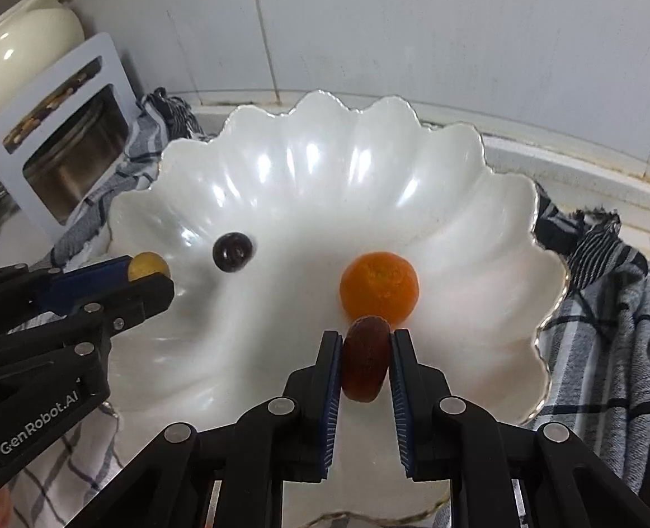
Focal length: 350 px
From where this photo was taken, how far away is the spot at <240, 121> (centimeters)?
About 25.0 centimeters from the camera.
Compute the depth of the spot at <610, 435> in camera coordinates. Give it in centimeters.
Maybe 11.5 centimeters.
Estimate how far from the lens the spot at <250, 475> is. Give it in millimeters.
54 millimeters.
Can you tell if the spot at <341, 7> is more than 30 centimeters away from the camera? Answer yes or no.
No.
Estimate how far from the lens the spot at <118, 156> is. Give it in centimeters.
Estimated at 34.2 centimeters.
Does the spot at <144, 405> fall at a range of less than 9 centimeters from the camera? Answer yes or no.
No.
